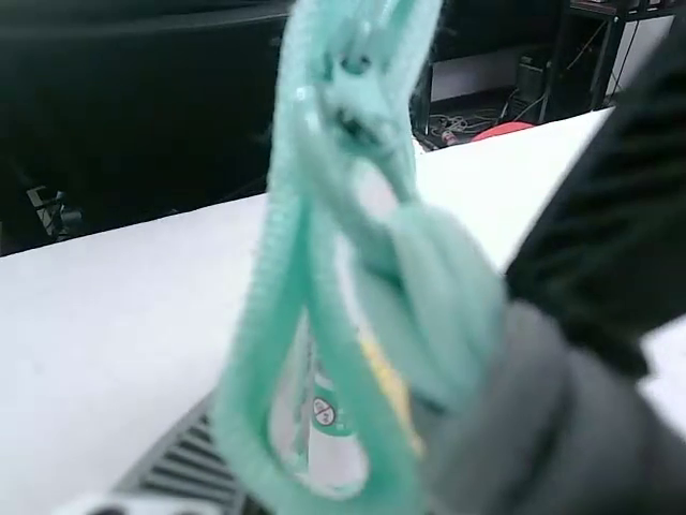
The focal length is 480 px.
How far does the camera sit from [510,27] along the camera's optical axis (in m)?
1.854

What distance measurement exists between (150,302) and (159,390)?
0.092 m

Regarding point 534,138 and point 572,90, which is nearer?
point 534,138

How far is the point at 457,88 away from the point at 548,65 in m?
0.376

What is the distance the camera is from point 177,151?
0.672 meters

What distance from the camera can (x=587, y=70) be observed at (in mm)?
1746

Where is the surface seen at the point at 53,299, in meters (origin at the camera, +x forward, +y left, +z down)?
(0.397, 0.237, 0.035)

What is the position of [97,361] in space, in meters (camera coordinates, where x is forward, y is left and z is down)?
(0.344, 0.174, 0.073)

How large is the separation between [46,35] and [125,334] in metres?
0.377

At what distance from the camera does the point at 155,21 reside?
1.786ft

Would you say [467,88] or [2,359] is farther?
[467,88]

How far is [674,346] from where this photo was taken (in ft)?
1.082

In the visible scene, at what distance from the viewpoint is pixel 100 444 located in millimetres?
292

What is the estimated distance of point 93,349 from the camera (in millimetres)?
353

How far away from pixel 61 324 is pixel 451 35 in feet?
6.012

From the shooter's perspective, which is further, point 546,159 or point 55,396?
point 546,159

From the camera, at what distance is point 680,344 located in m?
0.331

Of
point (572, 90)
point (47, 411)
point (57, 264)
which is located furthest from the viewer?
point (572, 90)

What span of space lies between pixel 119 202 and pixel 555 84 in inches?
65.68

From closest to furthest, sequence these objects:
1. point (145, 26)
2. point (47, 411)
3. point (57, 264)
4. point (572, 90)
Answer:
point (47, 411) → point (57, 264) → point (145, 26) → point (572, 90)

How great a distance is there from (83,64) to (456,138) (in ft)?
5.215

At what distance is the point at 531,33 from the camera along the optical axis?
1.881 m

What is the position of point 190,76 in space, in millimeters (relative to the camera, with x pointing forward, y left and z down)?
(605, 190, -224)
